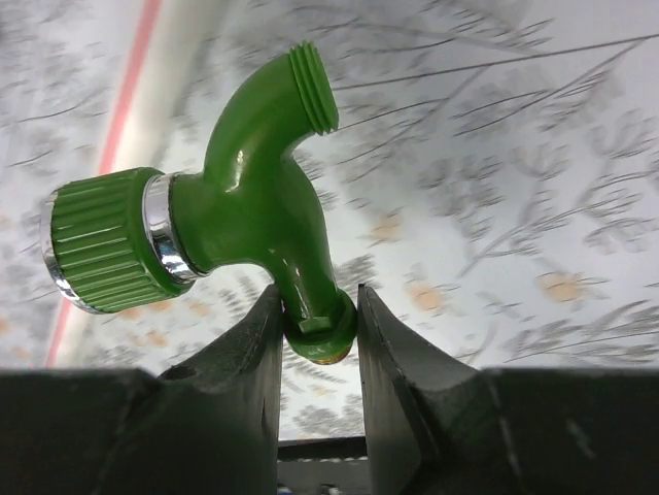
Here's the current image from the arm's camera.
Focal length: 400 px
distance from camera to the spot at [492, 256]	168 mm
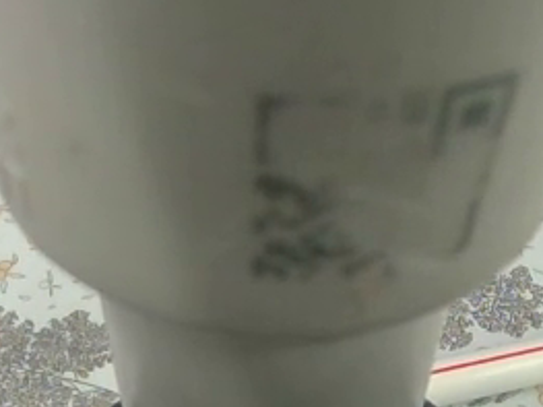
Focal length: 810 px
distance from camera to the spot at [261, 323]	56 mm
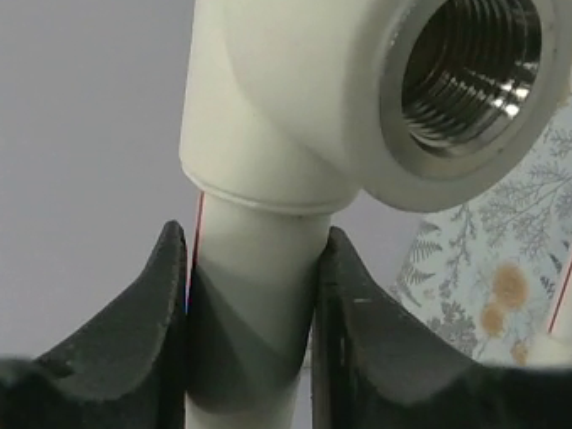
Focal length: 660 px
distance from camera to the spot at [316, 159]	110 mm
